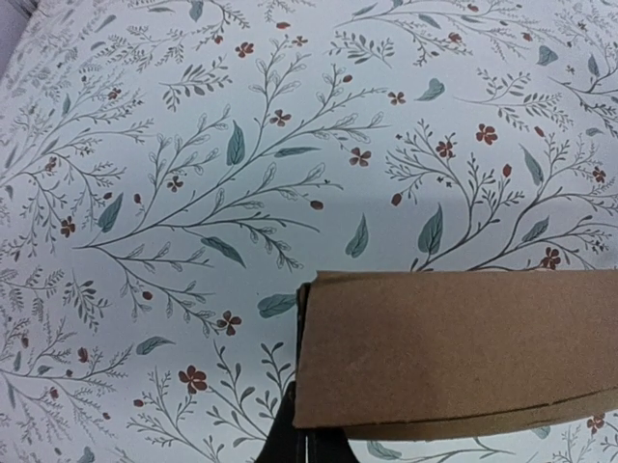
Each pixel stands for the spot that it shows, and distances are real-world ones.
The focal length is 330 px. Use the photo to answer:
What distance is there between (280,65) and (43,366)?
318mm

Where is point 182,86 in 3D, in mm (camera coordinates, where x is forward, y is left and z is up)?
(240, 100, 115)

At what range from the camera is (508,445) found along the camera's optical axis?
152 mm

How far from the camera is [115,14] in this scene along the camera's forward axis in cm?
28.7

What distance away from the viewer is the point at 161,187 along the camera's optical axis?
0.723ft

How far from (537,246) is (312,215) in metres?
0.151

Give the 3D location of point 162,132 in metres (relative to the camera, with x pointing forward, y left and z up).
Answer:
(0.232, 0.111, 0.073)

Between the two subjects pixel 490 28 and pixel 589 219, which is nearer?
pixel 589 219

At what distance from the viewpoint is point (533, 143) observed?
195 mm

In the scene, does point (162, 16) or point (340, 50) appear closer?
point (340, 50)

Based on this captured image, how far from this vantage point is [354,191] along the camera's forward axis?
0.663ft

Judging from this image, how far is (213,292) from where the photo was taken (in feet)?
0.651

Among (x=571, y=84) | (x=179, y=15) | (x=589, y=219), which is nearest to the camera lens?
(x=589, y=219)

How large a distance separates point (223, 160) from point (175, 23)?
17.5 centimetres

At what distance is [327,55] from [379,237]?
0.145 metres

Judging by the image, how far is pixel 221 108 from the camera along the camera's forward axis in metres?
0.229

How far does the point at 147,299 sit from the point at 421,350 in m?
0.187

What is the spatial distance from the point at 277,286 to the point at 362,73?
6.38 inches

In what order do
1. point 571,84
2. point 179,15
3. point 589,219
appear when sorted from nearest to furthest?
point 589,219 < point 571,84 < point 179,15

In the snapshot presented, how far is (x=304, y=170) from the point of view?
0.209m

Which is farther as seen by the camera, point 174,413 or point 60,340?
point 60,340

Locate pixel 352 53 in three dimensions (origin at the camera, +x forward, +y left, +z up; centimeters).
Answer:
(22.7, -3.6, 13.3)

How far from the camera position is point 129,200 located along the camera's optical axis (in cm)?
22.2
